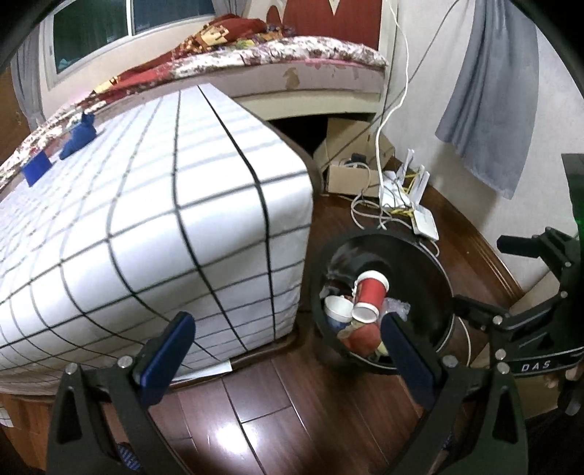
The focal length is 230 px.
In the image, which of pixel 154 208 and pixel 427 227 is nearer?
pixel 154 208

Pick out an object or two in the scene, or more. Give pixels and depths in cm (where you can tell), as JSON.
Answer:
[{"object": "checked table", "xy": [164, 219], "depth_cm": 10.5}, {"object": "grey cloth", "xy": [493, 110]}, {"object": "bin", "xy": [431, 292], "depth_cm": 33.4}, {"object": "floral cover", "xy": [310, 55]}, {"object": "red cup", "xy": [371, 292], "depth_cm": 39.0}]

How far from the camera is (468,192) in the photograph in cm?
59.2

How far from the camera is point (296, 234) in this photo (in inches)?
5.85

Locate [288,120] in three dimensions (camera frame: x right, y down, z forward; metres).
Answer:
(0.013, -0.536, 0.829)

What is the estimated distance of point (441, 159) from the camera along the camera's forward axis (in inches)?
25.89

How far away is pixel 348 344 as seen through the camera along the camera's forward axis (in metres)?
0.363

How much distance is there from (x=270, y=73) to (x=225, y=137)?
1.893 ft

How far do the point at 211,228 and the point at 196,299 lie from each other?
6.6 cm

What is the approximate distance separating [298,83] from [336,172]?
340 millimetres

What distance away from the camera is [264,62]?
491mm

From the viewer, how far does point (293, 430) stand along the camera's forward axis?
0.350 meters

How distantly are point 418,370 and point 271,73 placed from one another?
746 mm

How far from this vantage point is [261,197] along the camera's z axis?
119 mm

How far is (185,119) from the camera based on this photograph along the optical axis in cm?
21.2

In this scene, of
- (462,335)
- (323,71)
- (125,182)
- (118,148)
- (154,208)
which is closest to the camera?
(154,208)

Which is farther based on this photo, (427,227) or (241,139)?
(427,227)

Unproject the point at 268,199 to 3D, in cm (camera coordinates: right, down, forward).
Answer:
(-0.9, -2.7, 12.0)
